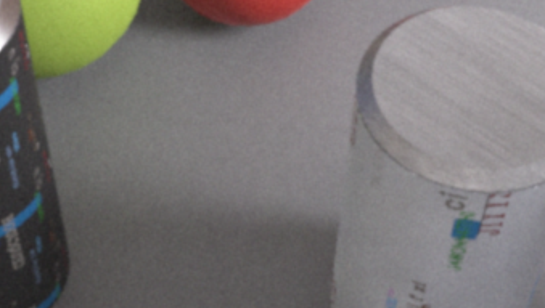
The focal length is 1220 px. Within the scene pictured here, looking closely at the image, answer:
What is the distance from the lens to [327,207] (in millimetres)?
448

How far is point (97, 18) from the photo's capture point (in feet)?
1.450

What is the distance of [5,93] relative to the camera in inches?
12.98

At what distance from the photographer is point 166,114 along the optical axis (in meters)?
0.473
